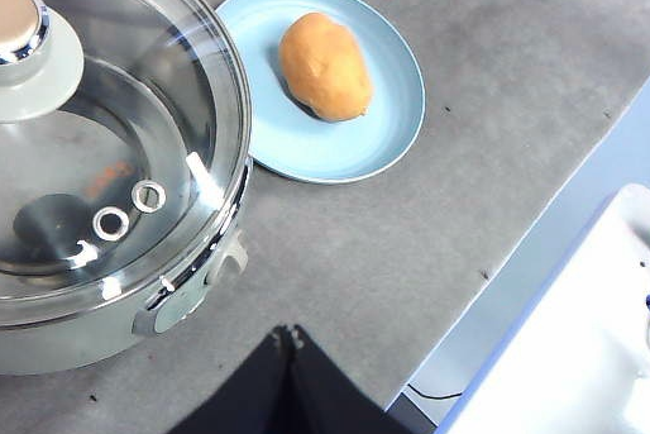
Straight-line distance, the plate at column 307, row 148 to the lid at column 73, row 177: 19.0cm.
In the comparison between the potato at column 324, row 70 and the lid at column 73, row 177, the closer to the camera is the lid.
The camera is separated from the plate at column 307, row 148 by 47.8cm.
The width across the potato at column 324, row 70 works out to 6.3cm.
